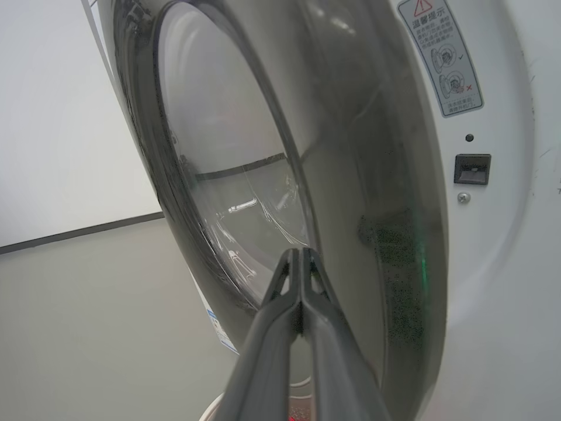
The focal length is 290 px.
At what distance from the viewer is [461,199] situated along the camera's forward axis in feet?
0.715

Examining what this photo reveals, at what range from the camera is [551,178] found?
0.555 feet

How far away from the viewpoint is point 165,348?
0.757m

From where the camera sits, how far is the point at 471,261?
231mm

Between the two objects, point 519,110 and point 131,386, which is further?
point 131,386

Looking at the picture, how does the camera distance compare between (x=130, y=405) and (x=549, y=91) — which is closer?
(x=549, y=91)

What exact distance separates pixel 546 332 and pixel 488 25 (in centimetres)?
21.7

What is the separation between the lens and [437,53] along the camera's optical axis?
19.5 centimetres

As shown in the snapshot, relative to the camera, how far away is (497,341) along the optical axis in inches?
8.83

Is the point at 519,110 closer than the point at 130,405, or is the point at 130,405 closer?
the point at 519,110

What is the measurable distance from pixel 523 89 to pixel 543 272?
122 mm

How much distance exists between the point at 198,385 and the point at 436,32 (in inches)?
29.61

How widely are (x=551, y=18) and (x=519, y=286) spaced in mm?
171

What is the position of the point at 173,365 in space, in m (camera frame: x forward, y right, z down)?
(0.703, -0.273, 0.392)

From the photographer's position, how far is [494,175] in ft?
0.646

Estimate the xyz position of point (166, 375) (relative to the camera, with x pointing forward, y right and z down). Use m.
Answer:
(0.678, -0.280, 0.406)

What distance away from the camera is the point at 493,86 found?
0.589 feet

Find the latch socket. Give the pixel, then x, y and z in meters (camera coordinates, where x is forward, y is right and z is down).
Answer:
[472, 170], at (0.206, 0.141, -0.029)
